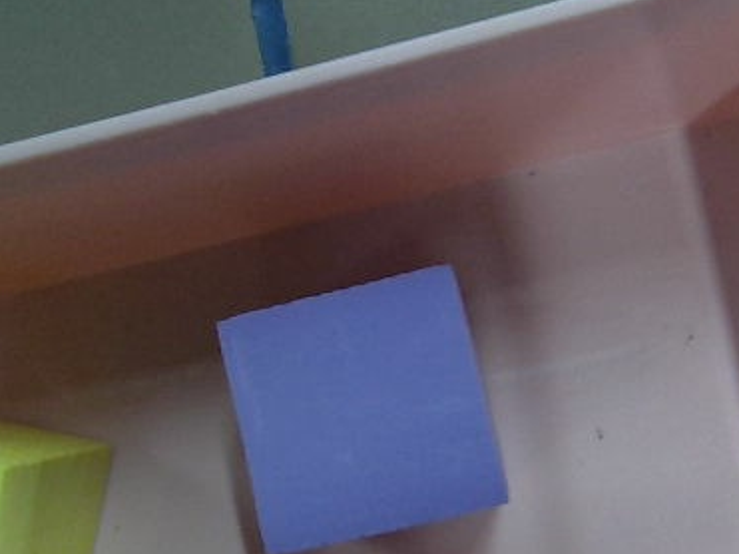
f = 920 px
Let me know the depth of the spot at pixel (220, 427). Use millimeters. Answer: It's roughly 290 millimeters from the lens.
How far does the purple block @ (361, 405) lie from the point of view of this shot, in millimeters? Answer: Around 225 millimeters.
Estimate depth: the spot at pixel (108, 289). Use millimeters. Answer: I'd say 300 millimeters.
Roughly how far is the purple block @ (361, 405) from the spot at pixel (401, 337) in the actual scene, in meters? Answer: Best guess: 0.019 meters.
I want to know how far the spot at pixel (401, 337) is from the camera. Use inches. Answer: The camera is 8.9 inches from the spot at pixel (401, 337).
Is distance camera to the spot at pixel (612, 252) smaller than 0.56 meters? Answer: Yes
